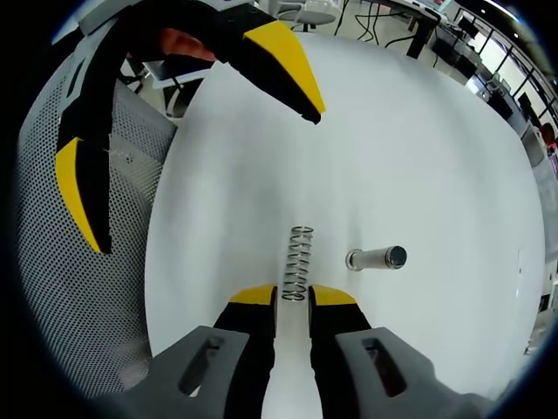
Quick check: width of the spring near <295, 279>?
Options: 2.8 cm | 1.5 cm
1.5 cm

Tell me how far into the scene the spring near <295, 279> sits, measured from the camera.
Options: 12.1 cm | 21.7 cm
12.1 cm

